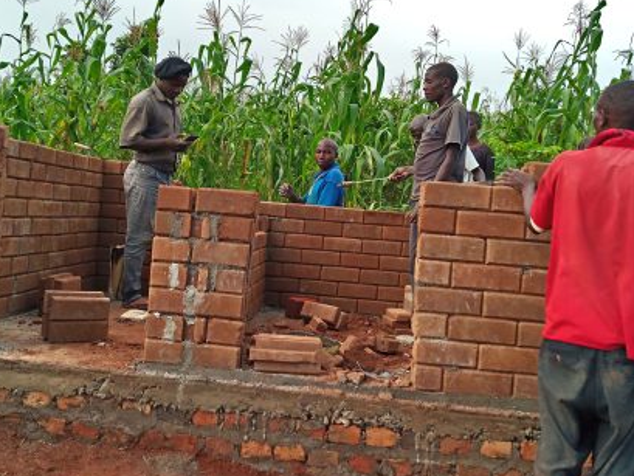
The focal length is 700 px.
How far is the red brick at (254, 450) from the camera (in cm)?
332.4
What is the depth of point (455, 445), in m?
3.213
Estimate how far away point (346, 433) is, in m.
3.270
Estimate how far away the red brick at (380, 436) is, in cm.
325.0
